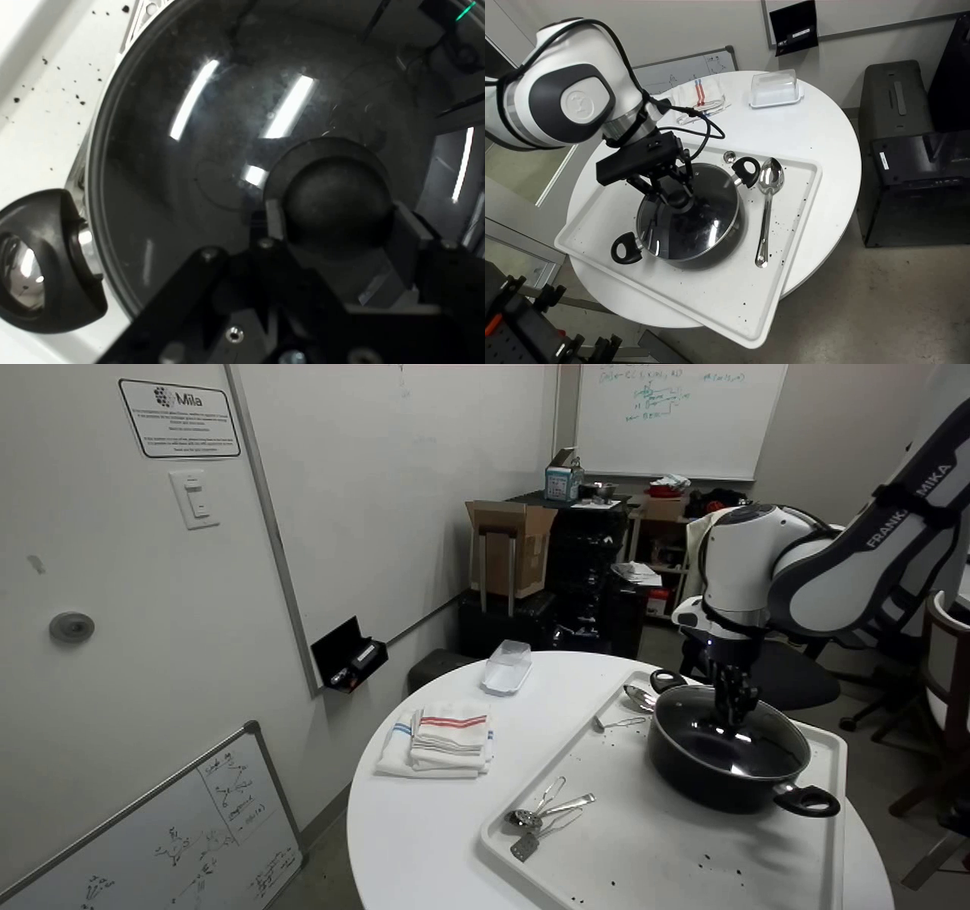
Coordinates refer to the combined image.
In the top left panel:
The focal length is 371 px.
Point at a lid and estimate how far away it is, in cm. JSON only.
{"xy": [178, 197], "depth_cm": 21.5}
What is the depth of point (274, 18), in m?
0.206
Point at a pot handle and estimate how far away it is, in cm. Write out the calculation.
Pixel: (60, 262)
Opposite edges: (12, 202), (58, 333)
Span in pixels = sqrt((58 - 12)**2 + (333 - 202)**2) = 139 px
Real span ~ 7.8 cm
Distance = focal length * real span / span in pixels = 371 * 7.8 / 139 = 20.8 cm
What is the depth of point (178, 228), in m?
0.216
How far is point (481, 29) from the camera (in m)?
0.201
